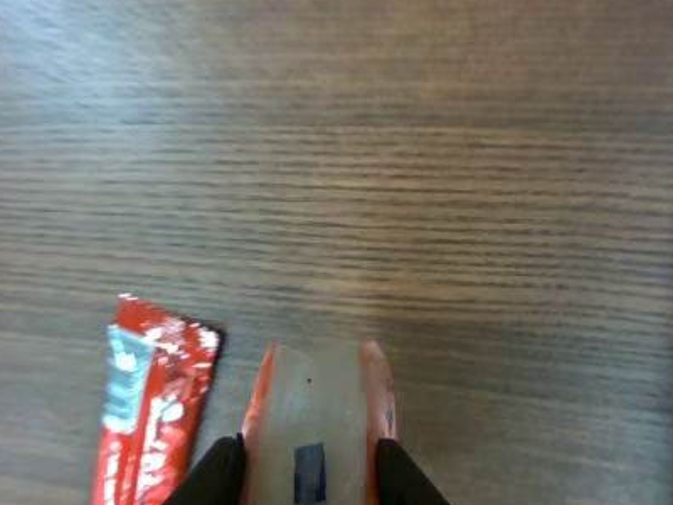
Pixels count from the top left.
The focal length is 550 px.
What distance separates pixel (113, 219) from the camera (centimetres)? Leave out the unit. 15.8
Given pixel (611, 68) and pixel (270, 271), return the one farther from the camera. pixel (270, 271)
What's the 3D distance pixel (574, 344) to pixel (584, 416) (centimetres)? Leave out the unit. 2.3
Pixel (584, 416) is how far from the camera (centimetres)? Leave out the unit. 15.3
